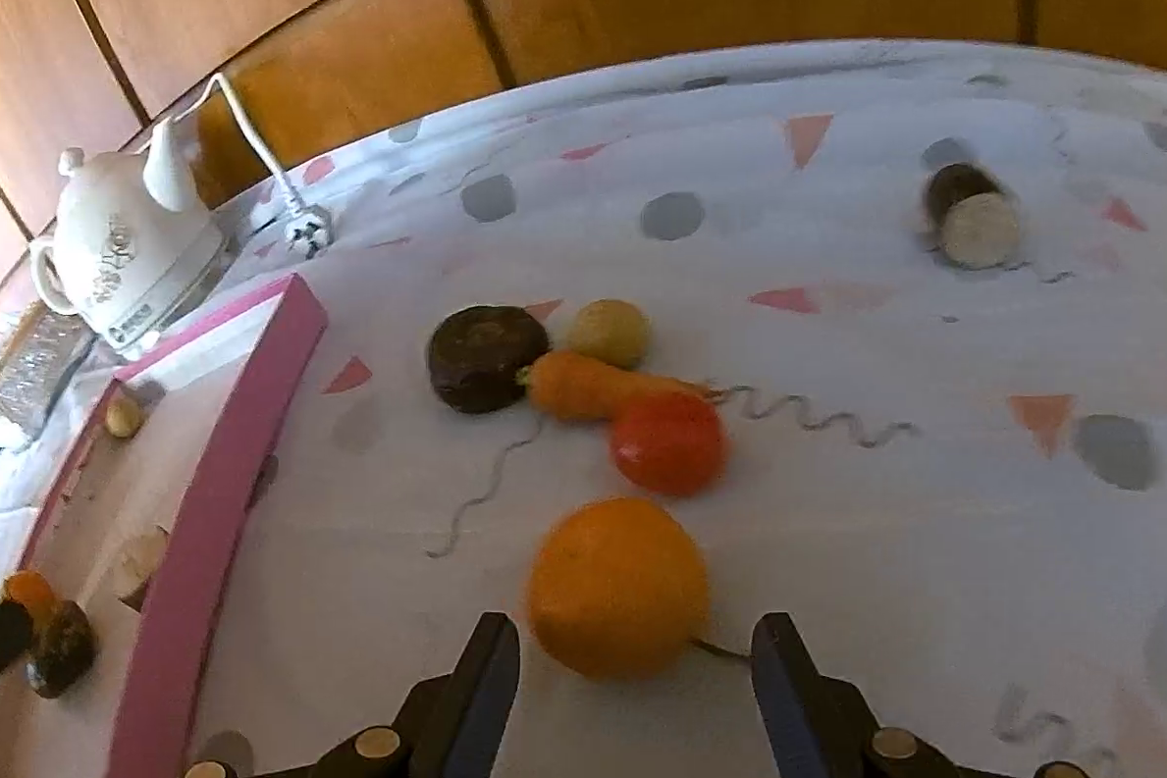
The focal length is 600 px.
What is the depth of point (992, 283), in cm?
18.6
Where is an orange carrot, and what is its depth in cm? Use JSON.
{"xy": [567, 385], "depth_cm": 17.9}
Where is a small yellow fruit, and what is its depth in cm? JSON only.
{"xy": [610, 331], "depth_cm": 18.8}
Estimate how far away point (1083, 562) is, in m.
0.119
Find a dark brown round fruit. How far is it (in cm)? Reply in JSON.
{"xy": [475, 358], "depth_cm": 19.3}
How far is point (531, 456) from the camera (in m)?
0.184
